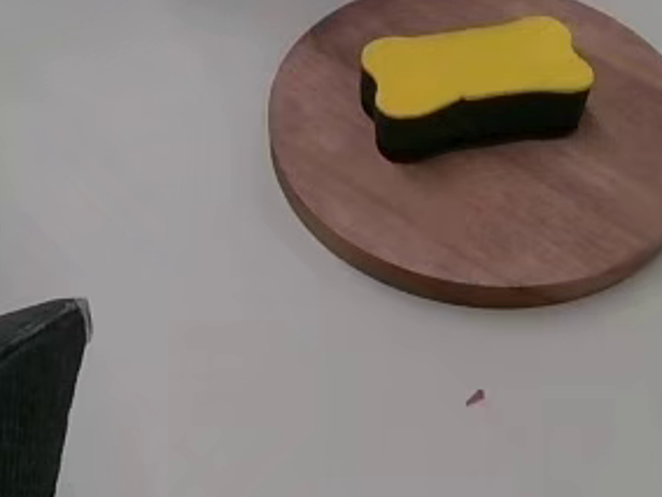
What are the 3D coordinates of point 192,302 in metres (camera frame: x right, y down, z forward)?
(-0.041, 0.016, 0.268)

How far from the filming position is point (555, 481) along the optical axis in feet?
0.778

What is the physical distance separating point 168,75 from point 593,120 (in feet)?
0.481

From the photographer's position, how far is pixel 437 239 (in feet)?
0.896

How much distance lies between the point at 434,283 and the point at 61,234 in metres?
0.115

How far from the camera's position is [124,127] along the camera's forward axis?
0.311 m

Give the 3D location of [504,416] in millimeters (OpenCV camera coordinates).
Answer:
(46, 45, 248)

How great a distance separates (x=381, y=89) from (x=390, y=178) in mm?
28

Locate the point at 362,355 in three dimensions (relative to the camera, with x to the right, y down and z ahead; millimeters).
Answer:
(9, 30, 259)

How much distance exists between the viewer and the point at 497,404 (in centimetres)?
25.0

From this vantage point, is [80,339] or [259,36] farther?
[259,36]

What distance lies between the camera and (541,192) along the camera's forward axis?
285 millimetres

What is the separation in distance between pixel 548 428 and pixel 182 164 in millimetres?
141

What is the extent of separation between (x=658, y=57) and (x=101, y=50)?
0.654 feet

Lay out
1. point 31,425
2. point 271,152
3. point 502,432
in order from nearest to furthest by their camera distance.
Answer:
point 31,425 → point 502,432 → point 271,152

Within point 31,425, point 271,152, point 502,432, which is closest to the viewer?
point 31,425

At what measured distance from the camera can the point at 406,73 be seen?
28.2cm

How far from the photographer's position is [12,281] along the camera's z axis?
27.1cm

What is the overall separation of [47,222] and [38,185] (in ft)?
0.053

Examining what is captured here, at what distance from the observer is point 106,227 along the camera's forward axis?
0.932ft

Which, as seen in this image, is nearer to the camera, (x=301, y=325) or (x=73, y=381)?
(x=73, y=381)

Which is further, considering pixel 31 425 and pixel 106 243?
pixel 106 243

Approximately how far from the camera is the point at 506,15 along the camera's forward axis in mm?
336
